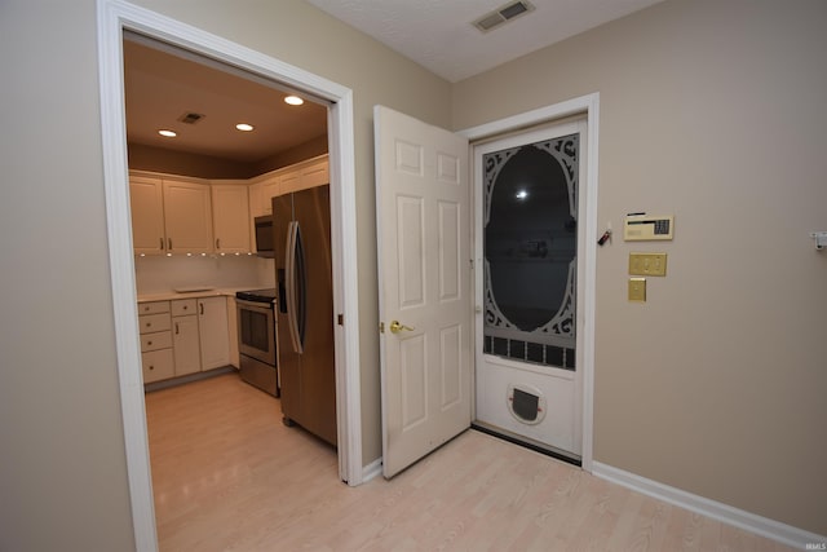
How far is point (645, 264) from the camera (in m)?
1.947
